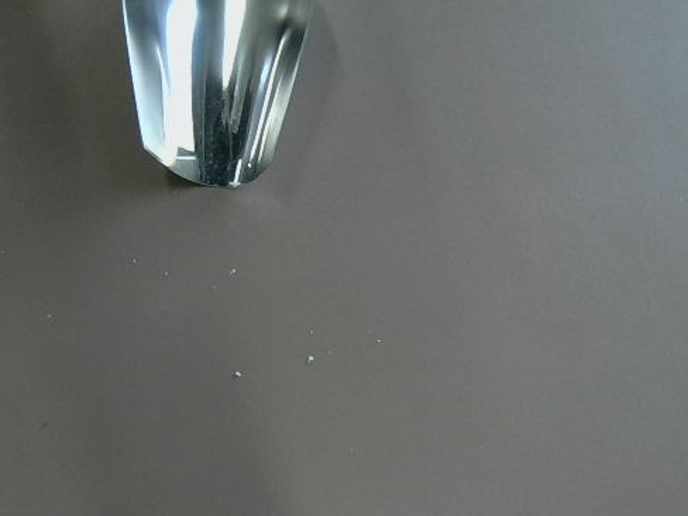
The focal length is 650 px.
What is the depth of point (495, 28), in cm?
36.7
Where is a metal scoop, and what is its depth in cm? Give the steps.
Position in the image: (217, 0)
Endpoints: (130, 58), (298, 58)
Span in pixels = 298 - 130 = 168 px
True span ~ 8.6 cm
Depth = focal length * true span / span in pixels = 650 * 8.6 / 168 = 33.3 cm
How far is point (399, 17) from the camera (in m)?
0.367
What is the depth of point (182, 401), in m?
0.351
